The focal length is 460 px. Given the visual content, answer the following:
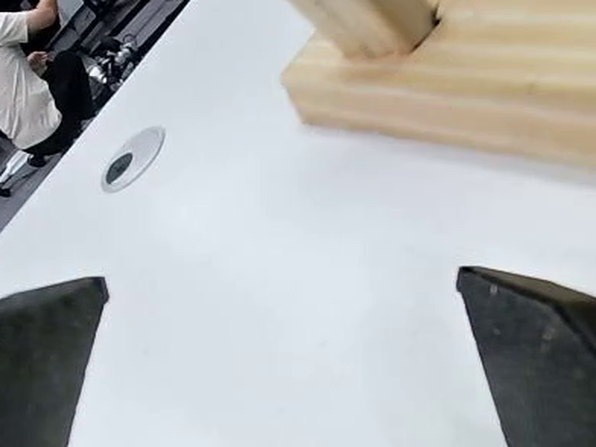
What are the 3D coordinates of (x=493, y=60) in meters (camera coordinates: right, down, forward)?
(0.067, -0.056, 0.175)

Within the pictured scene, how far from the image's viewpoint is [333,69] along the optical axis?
227 millimetres

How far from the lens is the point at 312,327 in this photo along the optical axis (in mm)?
169

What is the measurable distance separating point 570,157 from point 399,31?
3.17 inches

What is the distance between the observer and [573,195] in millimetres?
154

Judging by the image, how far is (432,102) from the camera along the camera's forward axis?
0.18m

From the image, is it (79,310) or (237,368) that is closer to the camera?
(79,310)

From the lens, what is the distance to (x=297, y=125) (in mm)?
261

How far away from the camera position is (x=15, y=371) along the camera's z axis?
61 mm

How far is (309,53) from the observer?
24.7 cm

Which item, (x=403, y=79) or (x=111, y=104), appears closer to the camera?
(x=403, y=79)

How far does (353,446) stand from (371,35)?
0.16 m

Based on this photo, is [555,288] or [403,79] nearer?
[555,288]

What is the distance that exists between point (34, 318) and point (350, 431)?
0.10 metres

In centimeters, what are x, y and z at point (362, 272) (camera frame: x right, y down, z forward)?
(2.4, 1.9, 17.4)

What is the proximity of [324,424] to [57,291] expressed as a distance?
0.323ft

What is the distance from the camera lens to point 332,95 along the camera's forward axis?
8.85 inches
